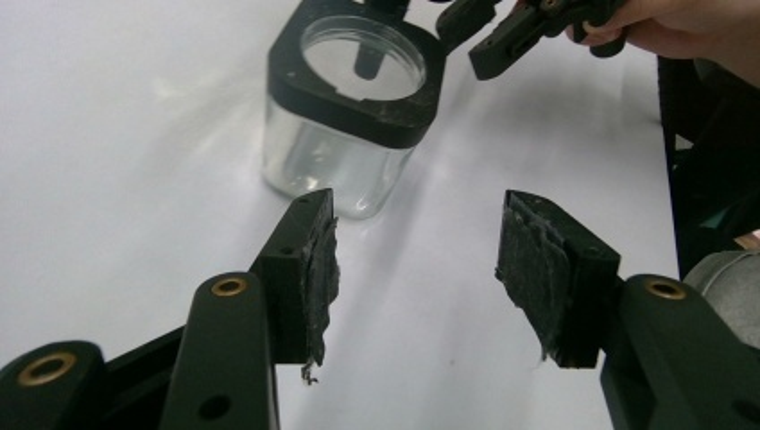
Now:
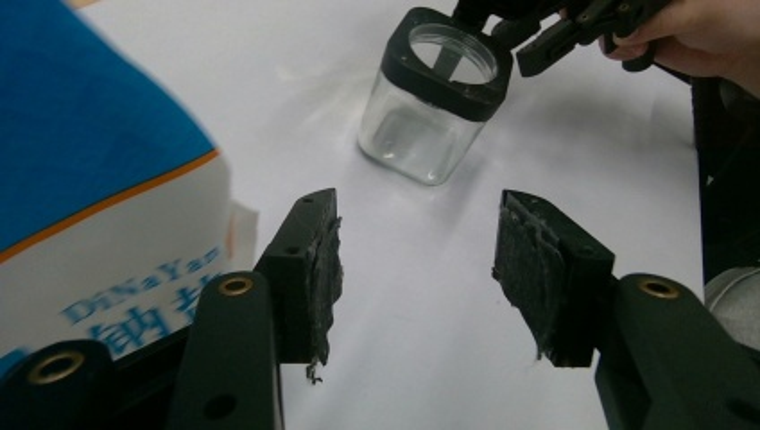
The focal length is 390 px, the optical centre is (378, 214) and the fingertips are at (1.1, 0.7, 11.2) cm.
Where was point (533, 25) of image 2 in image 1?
[486, 13]
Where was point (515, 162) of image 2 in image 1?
[468, 169]
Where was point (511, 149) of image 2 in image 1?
[462, 154]
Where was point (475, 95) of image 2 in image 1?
[395, 117]
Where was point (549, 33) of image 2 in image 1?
[507, 24]
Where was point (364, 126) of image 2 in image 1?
[267, 156]
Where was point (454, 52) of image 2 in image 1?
[374, 49]
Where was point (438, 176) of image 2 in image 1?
[371, 204]
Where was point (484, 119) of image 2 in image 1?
[411, 144]
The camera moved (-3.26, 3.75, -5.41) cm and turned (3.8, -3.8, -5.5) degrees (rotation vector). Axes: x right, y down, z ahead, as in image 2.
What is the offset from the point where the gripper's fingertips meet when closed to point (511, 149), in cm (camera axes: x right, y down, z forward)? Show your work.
In image 1: (462, 154)
Lens distortion: small
Without the rotation = (462, 154) rotated by (-3.8, 3.8, 5.5) degrees = (493, 189)
Shift in y = 189 − 149 = 40 px
Pixels from centre = 189 − 214 = -25 px
Depth = (focal length × move down − pixels from centre × move ahead) ÷ shift = (390 × 3.75 − (-25) × (-5.41)) ÷ 40 = (1462.5 − 135.25) ÷ 40 = 1327.25 ÷ 40 = 33.2 cm
Right of the camera = (x − centre x) × depth ÷ focal length = (511 − 378) × 33.2 ÷ 390 = 11.3 cm
Down from the camera = (y − centre y) × depth ÷ focal length = (149 − 214) × 33.2 ÷ 390 = -5.5 cm
From the fingertips = (right, down, depth) − fingertips = (11.3, -5.5, 33.2) − (1.1, 0.7, 11.2) = (10.2, -6.2, 22.0) cm
Between the fingers? no
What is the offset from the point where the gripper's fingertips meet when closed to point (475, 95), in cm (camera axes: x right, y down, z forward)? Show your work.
In image 1: (395, 117)
Lens distortion: small
Without the rotation = (395, 117) rotated by (-3.8, 3.8, 5.5) degrees = (429, 147)
Shift in y = 147 − 95 = 52 px
Pixels from centre = 147 − 214 = -67 px
Depth = (focal length × move down − pixels from centre × move ahead) ÷ shift = (390 × 3.75 − (-67) × (-5.41)) ÷ 52 = (1462.5 − 362.47) ÷ 52 = 1100.03 ÷ 52 = 21.2 cm
Right of the camera = (x − centre x) × depth ÷ focal length = (475 − 378) × 21.2 ÷ 390 = 5.3 cm
Down from the camera = (y − centre y) × depth ÷ focal length = (95 − 214) × 21.2 ÷ 390 = -6.5 cm
From the fingertips = (right, down, depth) − fingertips = (5.3, -6.5, 21.2) − (1.1, 0.7, 11.2) = (4.2, -7.2, 10.0) cm
Between the fingers? no
